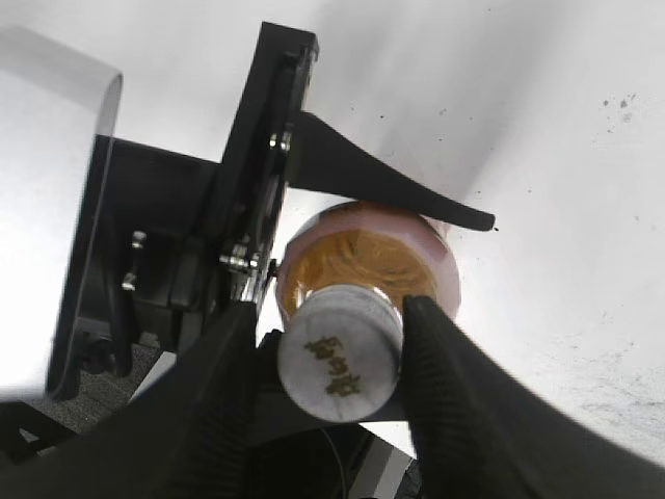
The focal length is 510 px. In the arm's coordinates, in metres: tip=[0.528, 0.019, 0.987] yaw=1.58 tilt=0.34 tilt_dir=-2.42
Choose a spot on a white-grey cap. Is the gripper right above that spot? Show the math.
White-grey cap: pixel (340, 343)
Going straight down, the gripper lands at: (330, 337)
Gap right in the image ≈ 0.004 m
Gap up in the image ≈ 0.001 m
Image right, in the arm's axes = (cos(yaw), sin(yaw)) = (cos(1.58), sin(1.58)) = (-0.009, 1.000)
Image up, in the arm's axes = (-sin(yaw), cos(yaw)) = (-1.000, -0.009)
Move = gap right * image right + gap up * image up = 0.004 * (-0.009, 1.000) + 0.001 * (-1.000, -0.009) = (-0.001, 0.004) m
Goal = tip + move = (0.528, 0.019) + (-0.001, 0.004) = (0.527, 0.023) m
Distance to move = sqrt((-0.001)^2 + 0.004^2) = 0.004 m
Lined up (within 0.02 m)? 0.004 < 0.02, so yes
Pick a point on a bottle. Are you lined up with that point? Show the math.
Bottle: pixel (364, 255)
Going straight down, the gripper lands at: (330, 337)
Gap right in the image ≈ 0.003 m
Gap up in the image ≈ 0.013 m
Image right, in the arm's axes = (cos(yaw), sin(yaw)) = (cos(1.58), sin(1.58)) = (-0.009, 1.000)
Image up, in the arm's axes = (-sin(yaw), cos(yaw)) = (-1.000, -0.009)
Move = gap right * image right + gap up * image up = 0.003 * (-0.009, 1.000) + 0.013 * (-1.000, -0.009) = (-0.013, 0.003) m
Goal = tip + move = (0.528, 0.019) + (-0.013, 0.003) = (0.515, 0.022) m
Distance to move = sqrt((-0.013)^2 + 0.003^2) = 0.013 m
Lined up (within 0.02 m)? 0.013 < 0.02, so yes
